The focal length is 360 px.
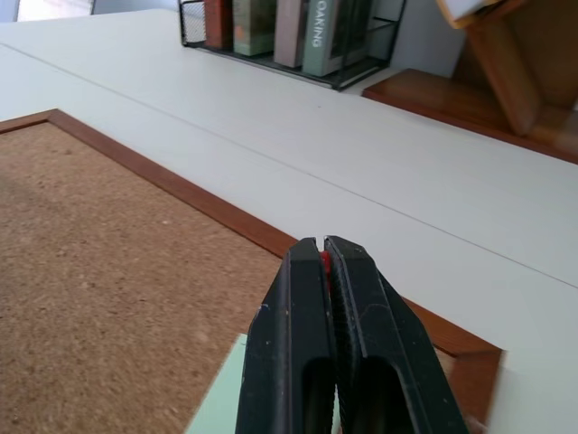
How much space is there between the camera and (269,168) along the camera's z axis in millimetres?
298

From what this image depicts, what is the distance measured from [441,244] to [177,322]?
0.574 feet

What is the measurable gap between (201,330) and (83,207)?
0.399ft

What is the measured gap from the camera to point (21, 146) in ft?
0.89

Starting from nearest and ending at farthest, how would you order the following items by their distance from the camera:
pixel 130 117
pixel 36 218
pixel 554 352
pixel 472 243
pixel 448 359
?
1. pixel 448 359
2. pixel 554 352
3. pixel 36 218
4. pixel 472 243
5. pixel 130 117

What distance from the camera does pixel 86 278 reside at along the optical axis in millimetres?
176

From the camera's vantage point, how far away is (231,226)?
21.5cm

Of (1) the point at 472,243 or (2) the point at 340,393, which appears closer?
(2) the point at 340,393

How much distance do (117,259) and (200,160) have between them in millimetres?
133

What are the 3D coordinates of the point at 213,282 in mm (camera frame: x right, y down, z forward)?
(-36, 33, 182)

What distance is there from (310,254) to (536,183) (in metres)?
0.33

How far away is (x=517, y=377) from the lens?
0.16 meters

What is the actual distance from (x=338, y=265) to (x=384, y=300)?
0.048 feet

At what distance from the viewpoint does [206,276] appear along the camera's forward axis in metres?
0.18

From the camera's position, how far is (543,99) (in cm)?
47.9

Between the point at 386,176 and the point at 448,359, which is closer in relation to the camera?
the point at 448,359

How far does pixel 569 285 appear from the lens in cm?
21.8

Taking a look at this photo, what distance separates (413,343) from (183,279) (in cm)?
14.0

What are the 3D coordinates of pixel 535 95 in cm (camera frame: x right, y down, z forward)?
(32.3, -15.7, 45.3)

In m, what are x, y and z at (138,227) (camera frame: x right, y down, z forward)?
(-0.086, 0.006, 0.210)

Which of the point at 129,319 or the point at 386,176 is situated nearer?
the point at 129,319

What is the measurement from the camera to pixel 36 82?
1.344 ft

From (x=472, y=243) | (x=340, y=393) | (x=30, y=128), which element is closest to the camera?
(x=340, y=393)
